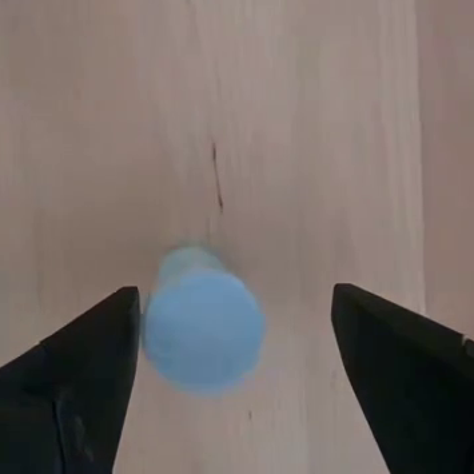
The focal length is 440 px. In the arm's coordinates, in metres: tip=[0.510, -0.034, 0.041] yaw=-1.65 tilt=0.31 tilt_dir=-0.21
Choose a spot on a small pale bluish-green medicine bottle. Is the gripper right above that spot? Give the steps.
Small pale bluish-green medicine bottle: pixel (202, 331)
Where the gripper would land: (244, 307)
Gap right in the image: about -0.011 m
Gap up in the image: about -0.002 m
Image right, in the arm's axes = (cos(yaw), sin(yaw)) = (cos(-1.65), sin(-1.65)) = (-0.079, -0.997)
Image up, in the arm's axes = (-sin(yaw), cos(yaw)) = (0.997, -0.079)
Move = gap right * image right + gap up * image up = -0.011 * (-0.079, -0.997) + (-0.002) * (0.997, -0.079) = (-0.001, 0.011) m
New position = tip + move = (0.510, -0.034) + (-0.001, 0.011) = (0.509, -0.023) m
Length of the move = sqrt((-0.001)^2 + 0.011^2) = 0.011 m
Lined up (within 0.02 m)? 0.011 < 0.02, so yes
